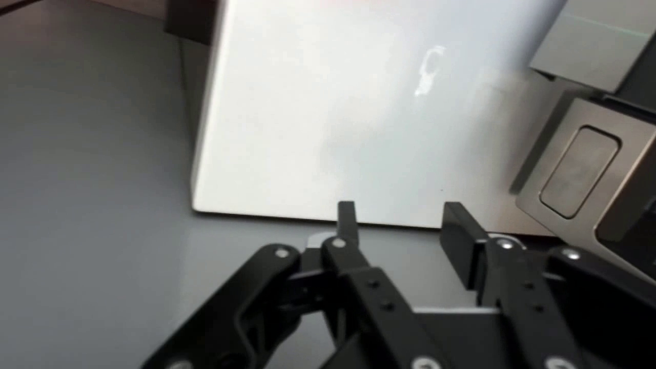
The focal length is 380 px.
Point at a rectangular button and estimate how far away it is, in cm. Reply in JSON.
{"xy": [580, 171], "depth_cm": 27.5}
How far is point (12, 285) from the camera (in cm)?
17.8
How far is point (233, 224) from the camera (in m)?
0.260
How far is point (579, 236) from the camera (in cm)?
27.1
